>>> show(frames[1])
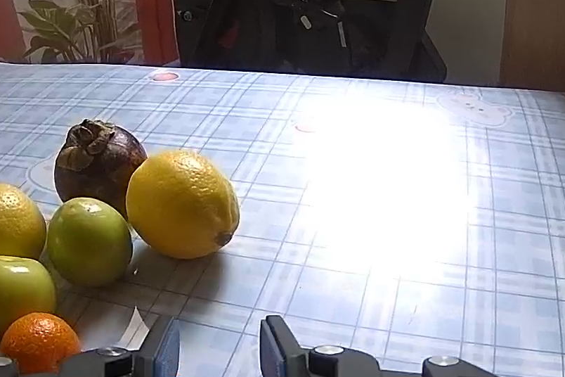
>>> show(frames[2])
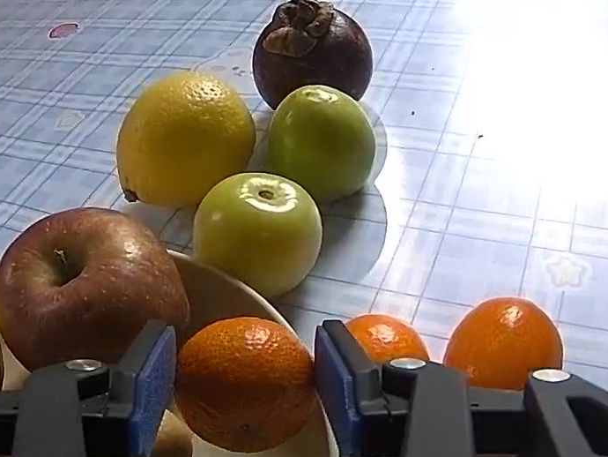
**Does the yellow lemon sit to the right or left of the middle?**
Left

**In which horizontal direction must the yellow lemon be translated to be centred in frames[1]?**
Right

